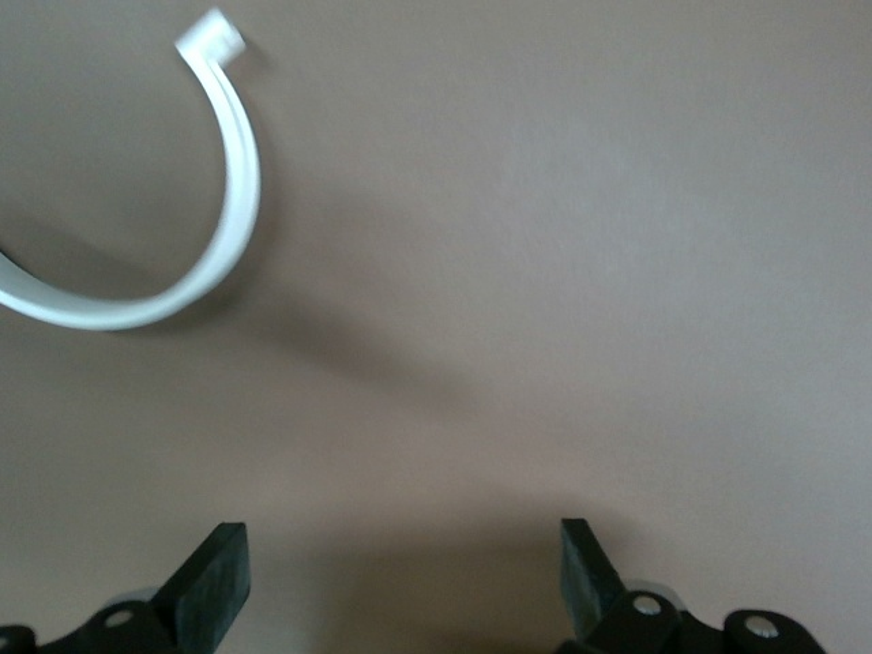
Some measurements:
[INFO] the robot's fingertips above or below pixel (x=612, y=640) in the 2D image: above
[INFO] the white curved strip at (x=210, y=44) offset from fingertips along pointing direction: 0.090 metres
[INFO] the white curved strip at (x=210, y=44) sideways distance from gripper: 0.094 metres left
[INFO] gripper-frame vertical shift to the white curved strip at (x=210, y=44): 0.186 metres up
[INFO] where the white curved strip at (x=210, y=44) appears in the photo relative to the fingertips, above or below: above
